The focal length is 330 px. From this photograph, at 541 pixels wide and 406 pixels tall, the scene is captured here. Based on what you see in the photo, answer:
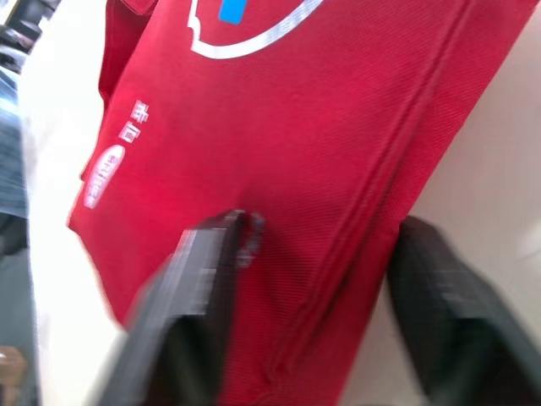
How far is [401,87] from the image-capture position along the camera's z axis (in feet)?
0.25

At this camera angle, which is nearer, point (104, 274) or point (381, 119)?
point (381, 119)

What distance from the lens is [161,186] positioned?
0.13 metres

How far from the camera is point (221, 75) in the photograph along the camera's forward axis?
122 millimetres

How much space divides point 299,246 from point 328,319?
0.72 inches

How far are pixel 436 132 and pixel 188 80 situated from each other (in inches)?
3.95

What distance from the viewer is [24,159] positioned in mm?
396

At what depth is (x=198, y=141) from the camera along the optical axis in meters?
0.12

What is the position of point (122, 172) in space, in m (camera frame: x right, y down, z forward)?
(-0.068, -0.014, 0.148)

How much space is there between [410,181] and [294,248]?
0.03 m

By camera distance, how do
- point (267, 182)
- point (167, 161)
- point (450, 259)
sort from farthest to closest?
point (167, 161), point (267, 182), point (450, 259)

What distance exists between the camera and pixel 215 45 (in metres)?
0.13

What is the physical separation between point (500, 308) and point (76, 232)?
0.552 feet

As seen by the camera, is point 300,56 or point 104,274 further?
point 104,274

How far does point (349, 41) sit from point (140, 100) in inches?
4.14

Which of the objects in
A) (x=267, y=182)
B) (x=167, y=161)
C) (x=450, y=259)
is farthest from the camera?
(x=167, y=161)

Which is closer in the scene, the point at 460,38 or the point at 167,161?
the point at 460,38

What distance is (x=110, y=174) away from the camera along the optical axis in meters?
0.15

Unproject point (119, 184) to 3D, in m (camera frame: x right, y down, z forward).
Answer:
(-0.068, -0.008, 0.147)

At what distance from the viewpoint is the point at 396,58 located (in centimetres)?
7.7

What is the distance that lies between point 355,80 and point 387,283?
0.168ft

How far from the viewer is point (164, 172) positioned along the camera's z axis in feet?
0.44

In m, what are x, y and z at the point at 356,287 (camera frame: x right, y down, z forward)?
(0.020, 0.020, 0.078)
